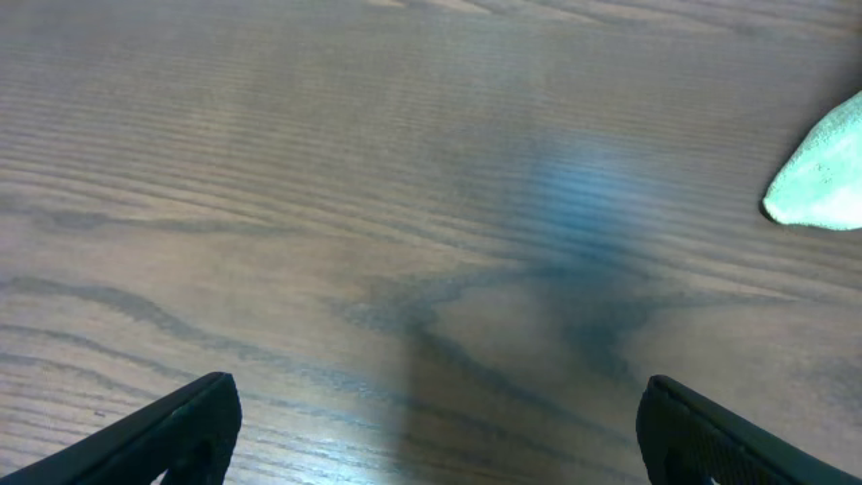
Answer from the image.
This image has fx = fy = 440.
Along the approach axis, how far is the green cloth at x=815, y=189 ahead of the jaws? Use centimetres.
Still 14.1 cm.
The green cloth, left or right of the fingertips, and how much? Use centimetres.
19.6 cm right or so.
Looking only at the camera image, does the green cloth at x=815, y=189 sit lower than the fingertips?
No.
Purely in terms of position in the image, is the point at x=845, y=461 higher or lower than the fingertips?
The point at x=845, y=461 is lower in the image.
